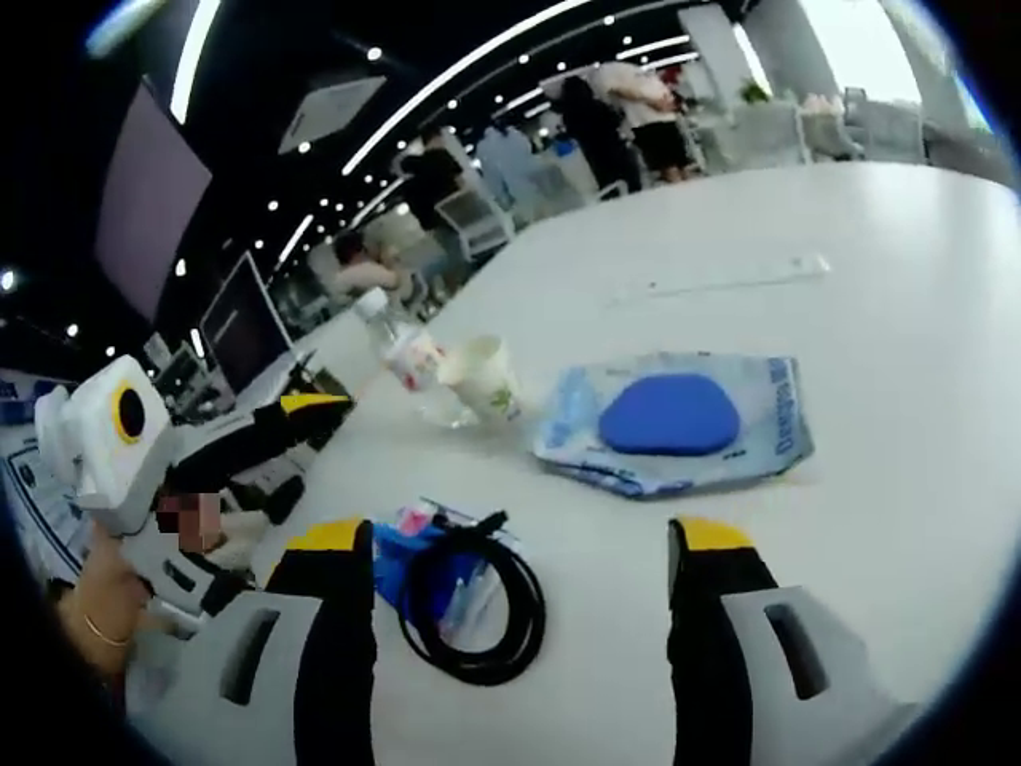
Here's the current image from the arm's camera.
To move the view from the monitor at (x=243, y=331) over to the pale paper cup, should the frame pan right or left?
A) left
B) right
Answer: B
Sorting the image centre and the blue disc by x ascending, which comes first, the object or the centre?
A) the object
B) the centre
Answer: B
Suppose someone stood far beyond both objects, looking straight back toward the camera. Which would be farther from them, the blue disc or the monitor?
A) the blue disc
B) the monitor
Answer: A
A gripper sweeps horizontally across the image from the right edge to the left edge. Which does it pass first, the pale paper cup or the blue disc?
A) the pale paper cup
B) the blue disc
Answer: B
